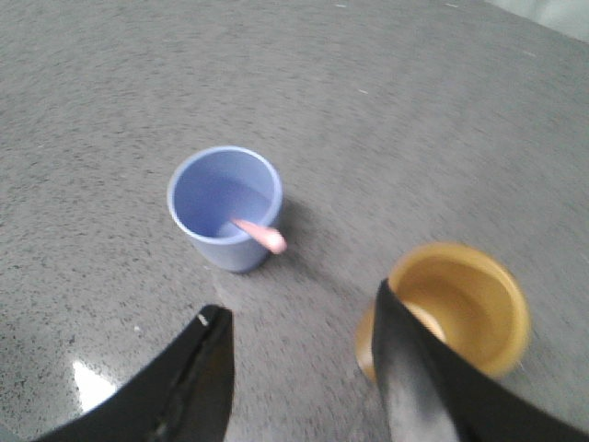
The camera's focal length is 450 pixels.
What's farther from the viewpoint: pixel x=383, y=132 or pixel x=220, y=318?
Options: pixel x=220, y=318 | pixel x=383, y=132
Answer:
pixel x=383, y=132
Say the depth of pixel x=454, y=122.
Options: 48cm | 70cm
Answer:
48cm
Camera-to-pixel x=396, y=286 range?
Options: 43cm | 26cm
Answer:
26cm
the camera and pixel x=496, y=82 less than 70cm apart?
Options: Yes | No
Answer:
Yes
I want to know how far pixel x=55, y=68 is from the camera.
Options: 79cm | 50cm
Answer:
50cm
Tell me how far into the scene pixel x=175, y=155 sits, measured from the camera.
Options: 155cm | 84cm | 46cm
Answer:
46cm
